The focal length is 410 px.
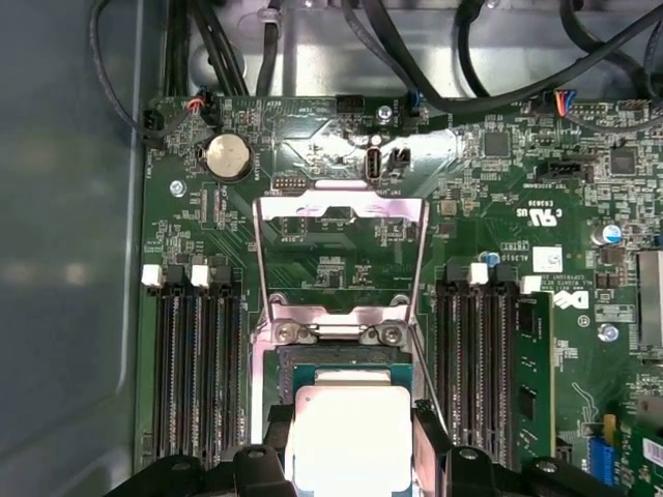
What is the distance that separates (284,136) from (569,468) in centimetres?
16.1

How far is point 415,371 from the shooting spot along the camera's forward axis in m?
0.18

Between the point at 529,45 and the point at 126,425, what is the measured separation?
0.26 m

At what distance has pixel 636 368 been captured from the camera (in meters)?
0.18

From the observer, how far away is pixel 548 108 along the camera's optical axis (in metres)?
0.19

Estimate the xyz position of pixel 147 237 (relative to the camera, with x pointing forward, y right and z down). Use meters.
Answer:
(0.188, -0.083, -0.007)

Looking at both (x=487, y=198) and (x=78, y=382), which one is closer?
(x=78, y=382)

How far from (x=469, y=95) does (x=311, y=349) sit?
5.71 inches

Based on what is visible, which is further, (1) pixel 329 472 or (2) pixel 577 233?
(2) pixel 577 233

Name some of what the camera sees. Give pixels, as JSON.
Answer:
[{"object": "cpu cover", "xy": [300, 205]}]

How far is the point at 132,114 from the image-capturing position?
18.1 cm

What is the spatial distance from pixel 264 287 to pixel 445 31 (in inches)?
6.14

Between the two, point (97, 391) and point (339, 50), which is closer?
point (97, 391)

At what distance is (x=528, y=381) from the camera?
6.47 inches

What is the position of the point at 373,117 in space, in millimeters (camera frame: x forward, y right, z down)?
(191, 20, -63)

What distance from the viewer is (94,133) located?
156mm

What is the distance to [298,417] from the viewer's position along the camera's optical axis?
0.483 ft

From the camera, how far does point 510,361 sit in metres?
0.18
